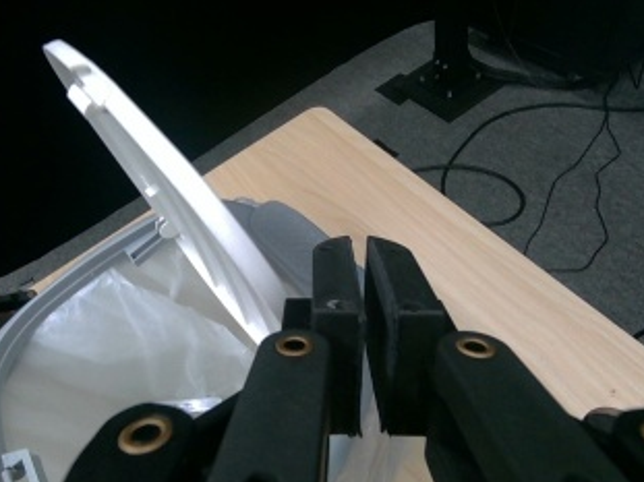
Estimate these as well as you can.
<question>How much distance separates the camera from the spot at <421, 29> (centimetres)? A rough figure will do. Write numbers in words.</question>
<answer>One hundred eighty-one centimetres</answer>
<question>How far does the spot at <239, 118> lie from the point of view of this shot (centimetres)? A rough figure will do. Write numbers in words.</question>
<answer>One hundred forty-eight centimetres</answer>
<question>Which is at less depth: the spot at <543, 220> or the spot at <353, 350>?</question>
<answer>The spot at <353, 350></answer>
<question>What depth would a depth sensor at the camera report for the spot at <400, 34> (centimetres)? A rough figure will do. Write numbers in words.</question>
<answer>One hundred eighty-three centimetres</answer>
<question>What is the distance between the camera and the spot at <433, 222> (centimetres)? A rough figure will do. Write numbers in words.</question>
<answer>Fifty-one centimetres</answer>
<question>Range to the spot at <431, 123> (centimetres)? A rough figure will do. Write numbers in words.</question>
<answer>One hundred fifty-two centimetres</answer>
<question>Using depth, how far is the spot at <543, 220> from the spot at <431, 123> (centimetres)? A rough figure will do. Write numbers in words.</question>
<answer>Fifty centimetres</answer>
